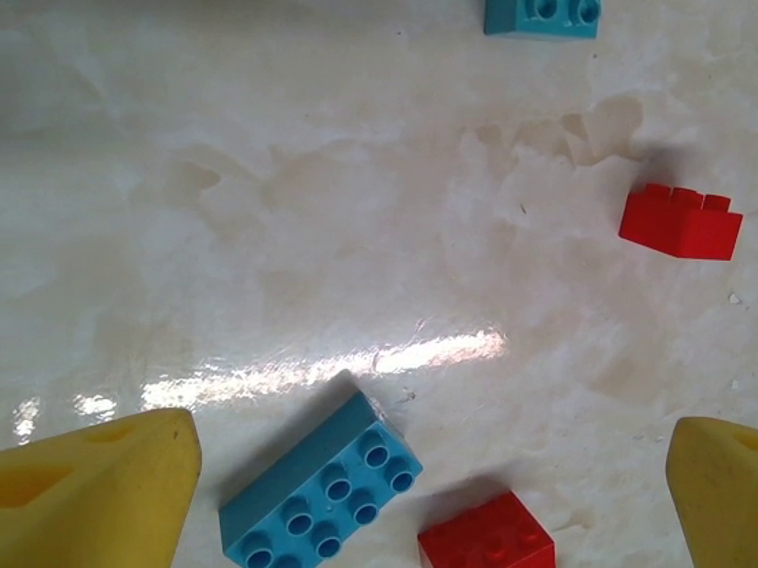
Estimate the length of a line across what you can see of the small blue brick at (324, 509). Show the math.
Real span ≈ 3.6 cm
Opposite edges: (281, 458), (348, 537)
Span in pixels = √((348 − 281)² + (537 − 458)²) = 104 px
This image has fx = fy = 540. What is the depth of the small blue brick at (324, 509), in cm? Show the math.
Distance from the camera = focal length × real span ÷ span in pixels = 540 × 3.6 ÷ 104 = 18.7 cm
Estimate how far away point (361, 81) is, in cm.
16.7
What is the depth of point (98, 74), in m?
0.138
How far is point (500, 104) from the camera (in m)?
0.189
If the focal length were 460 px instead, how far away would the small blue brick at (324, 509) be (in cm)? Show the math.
Distance from the camera = focal length × real span ÷ span in pixels = 460 × 3.6 ÷ 104 = 15.9 cm
